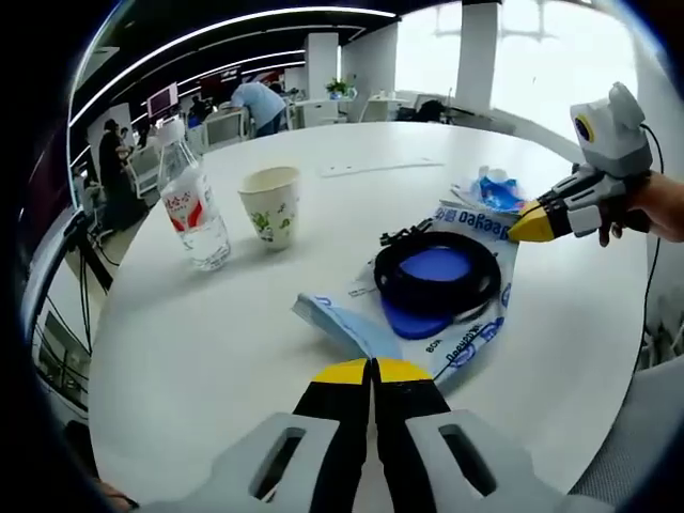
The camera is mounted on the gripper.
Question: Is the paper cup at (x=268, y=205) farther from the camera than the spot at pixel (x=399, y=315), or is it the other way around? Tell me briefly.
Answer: The paper cup at (x=268, y=205), by depth.

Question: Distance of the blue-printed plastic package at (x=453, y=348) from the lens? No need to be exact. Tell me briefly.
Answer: Approximately 141 mm.

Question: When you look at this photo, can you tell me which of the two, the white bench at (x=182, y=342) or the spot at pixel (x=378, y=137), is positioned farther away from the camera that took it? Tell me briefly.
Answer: The spot at pixel (x=378, y=137), by depth.

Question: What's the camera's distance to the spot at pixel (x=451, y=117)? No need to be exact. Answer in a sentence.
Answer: That's 2207 mm.

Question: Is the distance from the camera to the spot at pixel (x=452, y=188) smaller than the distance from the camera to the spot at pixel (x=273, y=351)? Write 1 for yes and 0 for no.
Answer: 0

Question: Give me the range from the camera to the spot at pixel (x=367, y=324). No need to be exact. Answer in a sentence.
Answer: Its depth is about 146 mm.

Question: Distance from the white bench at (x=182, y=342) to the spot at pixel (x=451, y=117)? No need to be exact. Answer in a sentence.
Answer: The distance is about 3044 mm.

